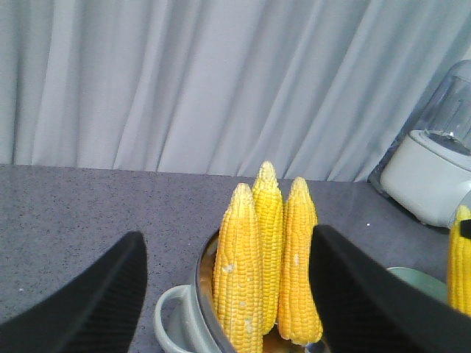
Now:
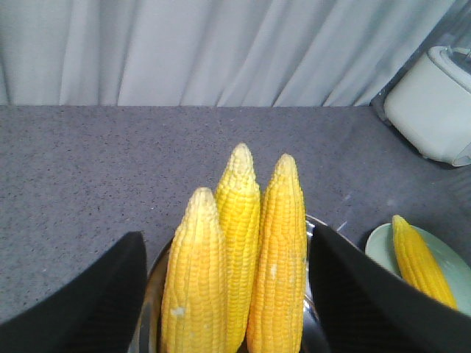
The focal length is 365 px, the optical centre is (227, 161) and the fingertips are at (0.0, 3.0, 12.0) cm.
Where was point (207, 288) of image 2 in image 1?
[248, 250]
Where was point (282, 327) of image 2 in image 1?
[307, 305]
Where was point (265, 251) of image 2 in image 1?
[288, 245]
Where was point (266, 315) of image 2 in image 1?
[293, 296]
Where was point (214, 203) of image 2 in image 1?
[251, 194]
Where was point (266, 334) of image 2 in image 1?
[294, 312]
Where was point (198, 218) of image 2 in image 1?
[240, 201]
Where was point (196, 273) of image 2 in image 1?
[240, 239]
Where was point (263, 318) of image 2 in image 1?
[291, 299]
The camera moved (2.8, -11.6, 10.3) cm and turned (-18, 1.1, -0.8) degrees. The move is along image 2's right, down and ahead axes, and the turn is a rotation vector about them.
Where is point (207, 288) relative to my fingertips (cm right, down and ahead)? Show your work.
In image 1: (248, 250)
Lens distortion: small
Corrected for the turn = (248, 250) rotated by (18, -1.1, 0.8) degrees = (240, 134)
Disparity in y = 134 - 288 = -154 px
Pixels from centre = 134 - 161 = -27 px
Depth = (focal length * move down - pixels from centre * move ahead) / disparity = (365 * (-11.6) - (-27) * 10.3) / (-154) = (-4234 - (-278.1)) / (-154) = -3955.9 / (-154) = 25.7 cm
Right of the camera = (x - centre x) * depth / focal length = (207 - 227) * 25.7 / 365 = -1.4 cm
Down from the camera = (y - centre y) * depth / focal length = (288 - 161) * 25.7 / 365 = 8.9 cm
Offset = (right, down, depth) - fingertips = (-1.4, 8.9, 25.7) - (0.0, 3.0, 12.0) = (-1.4, 5.9, 13.7) cm
Between the fingers? no
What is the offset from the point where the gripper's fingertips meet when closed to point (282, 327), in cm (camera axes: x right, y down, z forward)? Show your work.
In image 1: (307, 305)
Lens distortion: small
Corrected for the turn = (307, 305) rotated by (18, -1.1, 0.8) degrees = (293, 184)
Disparity in y = 184 - 327 = -143 px
Pixels from centre = 184 - 161 = 23 px
Depth = (focal length * move down - pixels from centre * move ahead) / disparity = (365 * (-11.6) - 23 * 10.3) / (-143) = (-4234 - 236.9) / (-143) = -4470.9 / (-143) = 31.3 cm
Right of the camera = (x - centre x) * depth / focal length = (282 - 227) * 31.3 / 365 = 4.7 cm
Down from the camera = (y - centre y) * depth / focal length = (327 - 161) * 31.3 / 365 = 14.2 cm
Offset = (right, down, depth) - fingertips = (4.7, 14.2, 31.3) - (0.0, 3.0, 12.0) = (4.7, 11.2, 19.3) cm
Between the fingers? no
